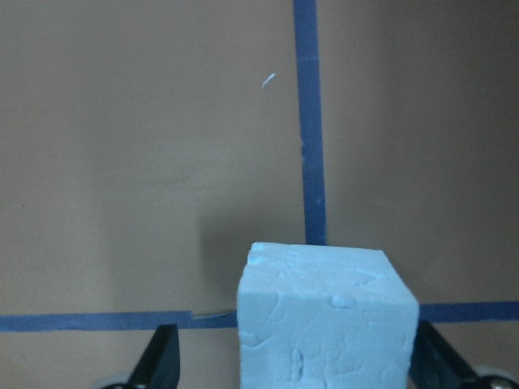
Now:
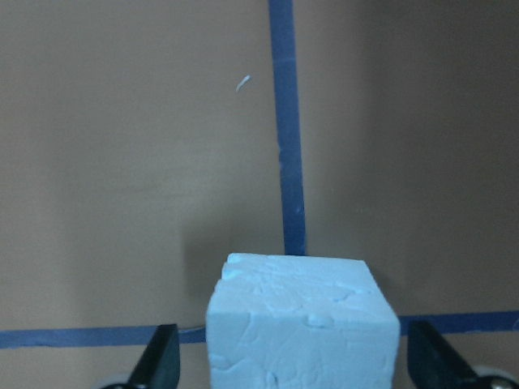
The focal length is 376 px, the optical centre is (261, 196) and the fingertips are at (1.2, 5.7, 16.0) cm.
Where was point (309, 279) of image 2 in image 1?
[330, 266]
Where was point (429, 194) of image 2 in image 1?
[444, 189]
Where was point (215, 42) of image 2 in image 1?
[242, 41]
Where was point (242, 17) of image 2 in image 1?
[268, 17]
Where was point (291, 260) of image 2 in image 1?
[313, 249]
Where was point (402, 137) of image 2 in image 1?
[418, 134]
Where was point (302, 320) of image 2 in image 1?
[326, 301]
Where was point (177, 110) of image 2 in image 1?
[205, 106]
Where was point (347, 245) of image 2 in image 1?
[366, 235]
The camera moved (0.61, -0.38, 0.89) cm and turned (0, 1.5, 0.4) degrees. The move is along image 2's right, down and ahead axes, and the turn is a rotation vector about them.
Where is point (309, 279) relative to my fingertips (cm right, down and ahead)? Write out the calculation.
Match in image 1: (330, 266)
Lens distortion: small
Corrected for the turn = (330, 266) rotated by (0, -1.5, -0.4) degrees = (320, 265)
Disparity in y = 265 - 279 = -14 px
Pixels from centre = 265 - 196 = 69 px
Depth = (focal length * move down - pixels from centre * move ahead) / disparity = (376 * (-0.38) - 69 * 0.89) / (-14) = (-142.88 - 61.41) / (-14) = -204.29 / (-14) = 14.6 cm
Right of the camera = (x - centre x) * depth / focal length = (309 - 261) * 14.6 / 376 = 1.9 cm
Down from the camera = (y - centre y) * depth / focal length = (279 - 196) * 14.6 / 376 = 3.2 cm
From the fingertips = (right, down, depth) - fingertips = (1.9, 3.2, 14.6) - (1.2, 5.7, 16.0) = (0.7, -2.5, -1.4) cm
If I closed now, would that point be between the fingertips? no
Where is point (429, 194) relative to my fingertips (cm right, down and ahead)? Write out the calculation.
Match in image 1: (444, 189)
Lens distortion: small
Corrected for the turn = (444, 189) rotated by (0, -1.5, -0.4) degrees = (432, 188)
Disparity in y = 188 - 194 = -6 px, too small to triangulate
Depth by eye: about 16.4 cm
Right of the camera = (x - centre x) * depth / focal length = (429 - 261) * 16.4 / 376 = 7.3 cm
Down from the camera = (y - centre y) * depth / focal length = (194 - 196) * 16.4 / 376 = -0.1 cm
From the fingertips = (right, down, depth) - fingertips = (7.3, -0.1, 16.4) - (1.2, 5.7, 16.0) = (6.1, -5.8, 0.4) cm
If I closed now, would that point be between the fingertips? no
